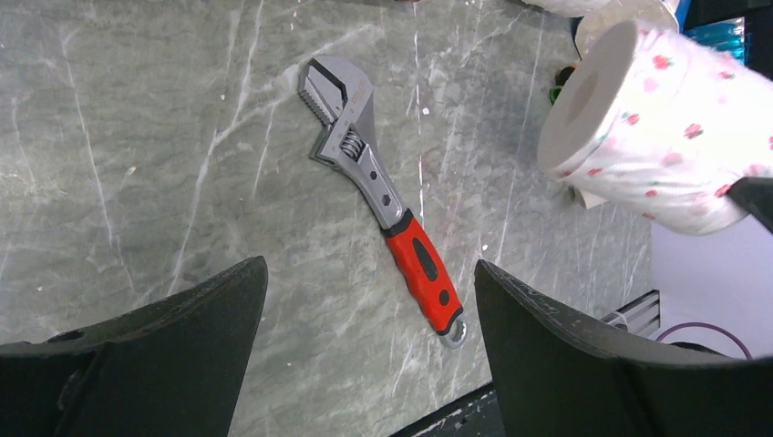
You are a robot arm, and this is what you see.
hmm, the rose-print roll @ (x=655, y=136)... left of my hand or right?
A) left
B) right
B
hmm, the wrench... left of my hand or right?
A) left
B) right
A
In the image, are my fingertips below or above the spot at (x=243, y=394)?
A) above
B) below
A
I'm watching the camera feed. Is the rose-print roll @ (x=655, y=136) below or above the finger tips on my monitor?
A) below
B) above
B
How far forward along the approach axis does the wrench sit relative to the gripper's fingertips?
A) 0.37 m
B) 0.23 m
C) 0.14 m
C
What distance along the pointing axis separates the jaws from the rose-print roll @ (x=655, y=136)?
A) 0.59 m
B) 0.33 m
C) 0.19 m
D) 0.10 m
D
